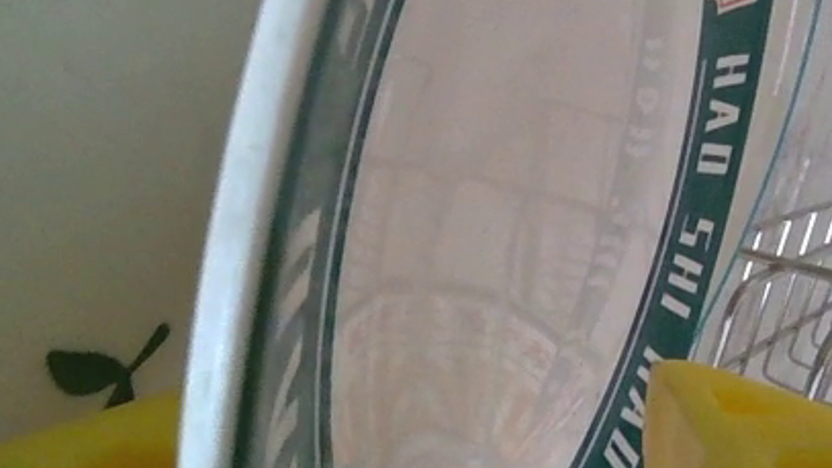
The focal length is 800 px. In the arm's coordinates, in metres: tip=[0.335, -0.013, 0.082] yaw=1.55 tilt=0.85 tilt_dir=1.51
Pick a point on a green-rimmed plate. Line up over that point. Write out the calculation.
Green-rimmed plate: pixel (510, 174)
Spot straight below the gripper: (346, 293)
Offset right in the picture ~ 0.038 m
Offset up in the picture ~ 0.001 m
Picture right, in the arm's axes = (cos(yaw), sin(yaw)) = (cos(1.55), sin(1.55)) = (0.021, 1.000)
Picture up, in the arm's axes = (-sin(yaw), cos(yaw)) = (-1.000, 0.021)
Move = offset right * picture right + offset up * picture up = 0.038 * (0.021, 1.000) + 0.001 * (-1.000, 0.021) = (0.000, 0.038) m
New position = tip + move = (0.335, -0.013) + (0.000, 0.038) = (0.335, 0.025) m
Distance to move = sqrt(0.000**2 + 0.038**2) = 0.038 m
Lined up already (within 0.02 m)? 0.038 >= 0.02, so no
